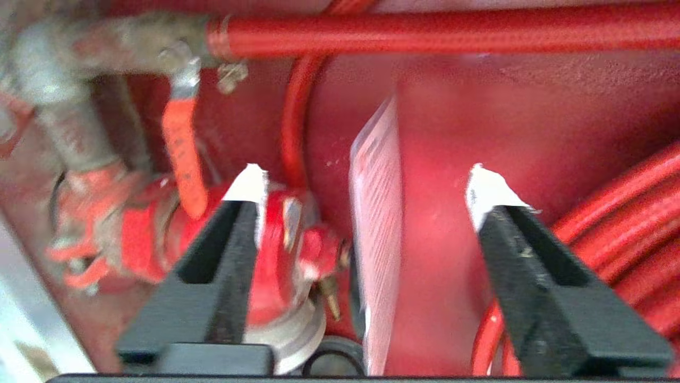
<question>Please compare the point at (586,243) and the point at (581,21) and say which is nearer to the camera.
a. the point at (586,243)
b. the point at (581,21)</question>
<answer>b.</answer>
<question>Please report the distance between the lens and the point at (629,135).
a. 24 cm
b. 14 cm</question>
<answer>a.</answer>
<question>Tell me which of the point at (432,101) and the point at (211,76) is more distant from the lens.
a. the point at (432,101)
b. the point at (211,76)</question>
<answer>b.</answer>
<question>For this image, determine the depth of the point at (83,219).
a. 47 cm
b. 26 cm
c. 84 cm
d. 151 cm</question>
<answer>b.</answer>
